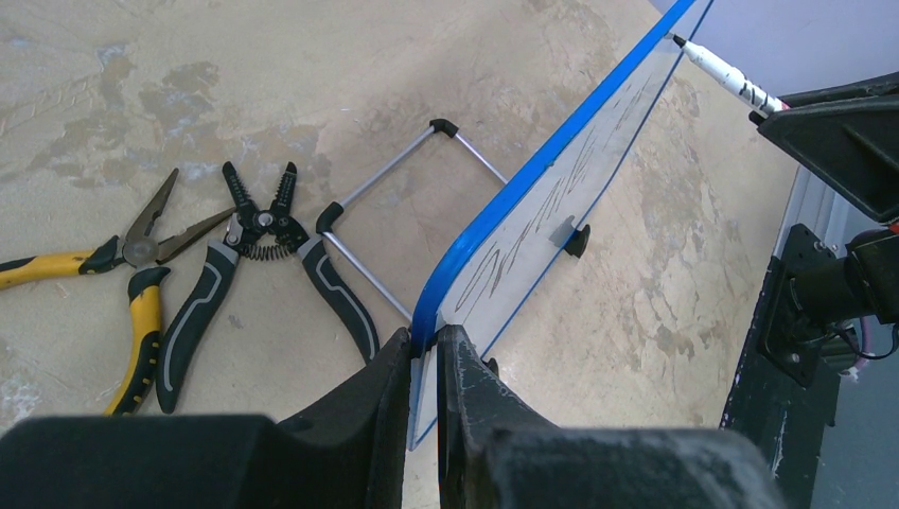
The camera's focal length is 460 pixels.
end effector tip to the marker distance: 202 millimetres
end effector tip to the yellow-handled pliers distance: 223 millimetres
